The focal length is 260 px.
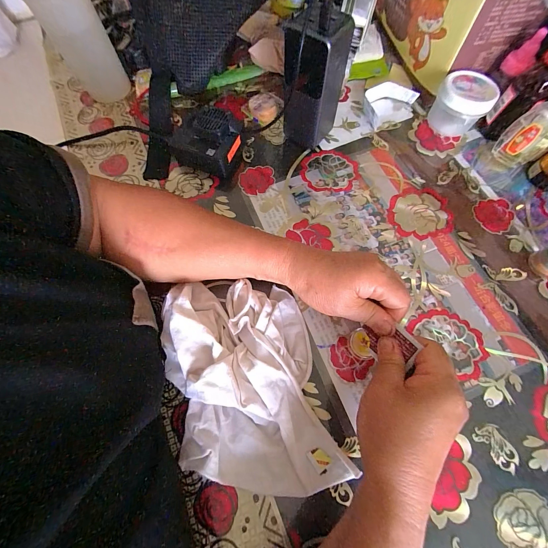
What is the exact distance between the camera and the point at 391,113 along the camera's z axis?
1.247 feet

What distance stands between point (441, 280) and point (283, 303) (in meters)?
0.178

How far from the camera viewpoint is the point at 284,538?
21.6 cm

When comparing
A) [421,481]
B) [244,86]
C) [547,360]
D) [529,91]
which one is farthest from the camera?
[244,86]

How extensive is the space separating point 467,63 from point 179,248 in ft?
1.382

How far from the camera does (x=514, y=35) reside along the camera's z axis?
0.308 meters

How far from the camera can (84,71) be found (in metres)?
0.392

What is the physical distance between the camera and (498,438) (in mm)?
238

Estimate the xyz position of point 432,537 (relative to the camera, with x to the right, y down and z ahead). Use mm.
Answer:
(130, 217, 214)

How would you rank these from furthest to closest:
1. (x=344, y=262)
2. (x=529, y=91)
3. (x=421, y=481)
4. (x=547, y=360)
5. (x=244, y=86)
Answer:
(x=244, y=86) → (x=529, y=91) → (x=547, y=360) → (x=344, y=262) → (x=421, y=481)

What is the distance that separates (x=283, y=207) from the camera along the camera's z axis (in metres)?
0.331

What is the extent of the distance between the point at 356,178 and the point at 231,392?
0.295 m

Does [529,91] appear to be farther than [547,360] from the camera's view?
Yes

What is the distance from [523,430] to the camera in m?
0.240

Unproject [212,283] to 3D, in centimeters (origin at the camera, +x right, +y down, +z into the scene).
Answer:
(-7.0, 1.0, 29.5)

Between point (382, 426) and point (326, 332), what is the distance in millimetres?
108

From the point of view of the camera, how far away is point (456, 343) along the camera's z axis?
26.8 cm

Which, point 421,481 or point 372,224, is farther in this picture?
point 372,224

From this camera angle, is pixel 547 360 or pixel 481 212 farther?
pixel 481 212

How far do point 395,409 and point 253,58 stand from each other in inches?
19.49

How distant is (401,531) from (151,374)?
0.226 metres

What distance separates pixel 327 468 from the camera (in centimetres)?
22.7

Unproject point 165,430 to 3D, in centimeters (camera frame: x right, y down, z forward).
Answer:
(-10.1, 14.6, 24.3)
